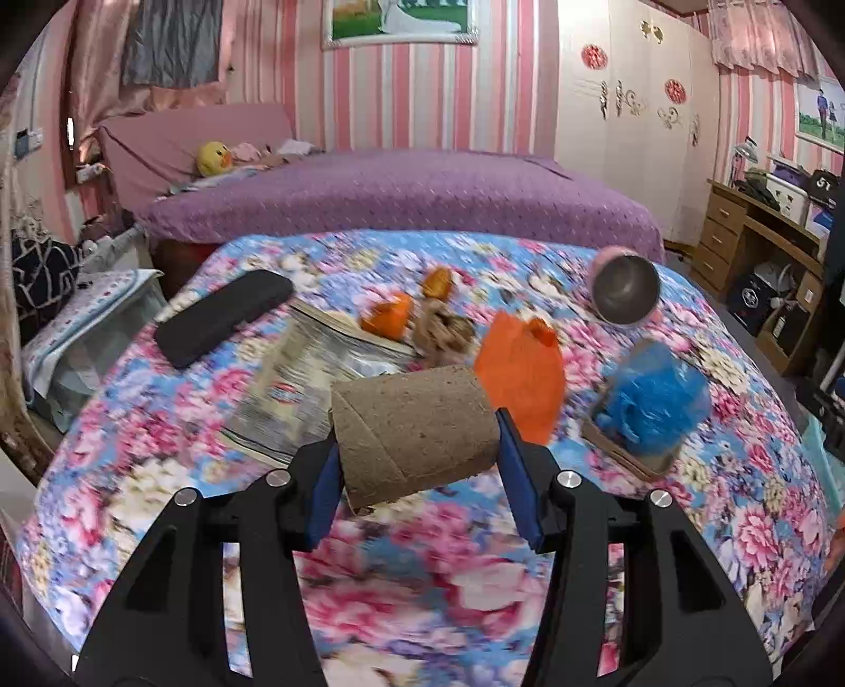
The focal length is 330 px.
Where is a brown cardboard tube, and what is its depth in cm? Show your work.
Pixel: (412, 433)
Endpoints: (339, 447), (495, 417)
Apparent size = sqrt((495 - 339)^2 + (447 - 417)^2) = 159 px
True size: about 5.2 cm
Distance = focal length * true size / apparent size = 330 * 5.2 / 159 = 10.8 cm
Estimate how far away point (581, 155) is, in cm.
186.7
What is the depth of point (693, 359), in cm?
23.8
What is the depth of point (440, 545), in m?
0.138
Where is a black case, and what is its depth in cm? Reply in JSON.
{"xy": [206, 323], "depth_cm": 26.1}
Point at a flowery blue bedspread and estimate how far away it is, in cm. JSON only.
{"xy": [426, 590], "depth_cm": 11.4}
